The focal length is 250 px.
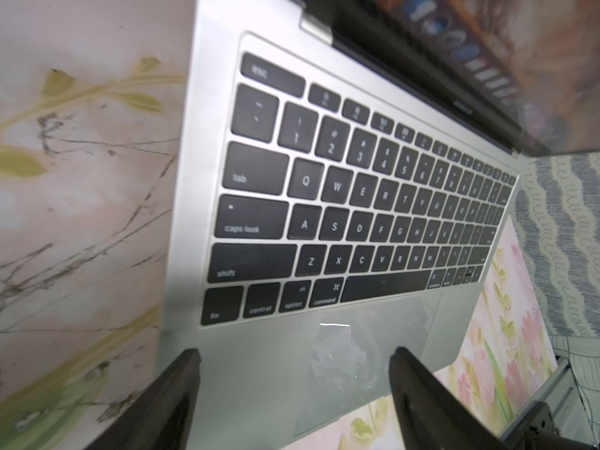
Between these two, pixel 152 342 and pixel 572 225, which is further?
pixel 572 225

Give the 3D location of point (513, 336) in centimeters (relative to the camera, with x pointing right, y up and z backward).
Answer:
(34.7, -16.9, -42.1)

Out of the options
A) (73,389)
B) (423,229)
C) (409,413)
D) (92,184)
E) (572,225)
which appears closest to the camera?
(409,413)

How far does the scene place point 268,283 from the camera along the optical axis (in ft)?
0.387

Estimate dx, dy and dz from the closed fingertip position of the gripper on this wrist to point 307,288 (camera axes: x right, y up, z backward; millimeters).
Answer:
(5, 17, -36)

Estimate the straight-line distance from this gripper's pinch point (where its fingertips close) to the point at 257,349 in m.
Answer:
0.037

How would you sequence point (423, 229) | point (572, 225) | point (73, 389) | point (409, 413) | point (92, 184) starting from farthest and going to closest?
point (572, 225) → point (423, 229) → point (92, 184) → point (73, 389) → point (409, 413)

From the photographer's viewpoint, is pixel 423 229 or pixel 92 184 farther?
pixel 423 229

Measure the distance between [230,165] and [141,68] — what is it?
150mm

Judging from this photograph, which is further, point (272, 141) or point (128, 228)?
point (128, 228)

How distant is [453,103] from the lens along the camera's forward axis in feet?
0.495

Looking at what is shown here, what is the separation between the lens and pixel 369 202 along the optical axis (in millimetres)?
139

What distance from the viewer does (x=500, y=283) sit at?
0.444 metres

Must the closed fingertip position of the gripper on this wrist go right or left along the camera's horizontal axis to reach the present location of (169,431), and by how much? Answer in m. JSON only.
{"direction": "left", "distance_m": 0.038}

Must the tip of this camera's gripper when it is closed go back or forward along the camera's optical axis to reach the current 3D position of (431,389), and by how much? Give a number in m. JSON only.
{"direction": "back", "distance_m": 0.022}

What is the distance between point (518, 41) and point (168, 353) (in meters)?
0.182

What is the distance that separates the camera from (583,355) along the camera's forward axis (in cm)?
52.5

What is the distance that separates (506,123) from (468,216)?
0.069 metres

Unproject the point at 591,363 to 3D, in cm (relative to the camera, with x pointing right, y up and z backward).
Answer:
(57.5, -25.5, -51.5)

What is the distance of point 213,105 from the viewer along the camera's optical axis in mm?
82

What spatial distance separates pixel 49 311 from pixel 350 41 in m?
0.184

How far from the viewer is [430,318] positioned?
8.90 inches

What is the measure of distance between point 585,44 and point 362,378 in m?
0.206

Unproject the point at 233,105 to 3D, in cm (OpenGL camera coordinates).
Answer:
(-2.3, 3.9, -8.6)

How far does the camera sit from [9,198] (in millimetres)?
124

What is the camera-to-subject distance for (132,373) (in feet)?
0.449

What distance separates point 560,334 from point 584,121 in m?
0.613
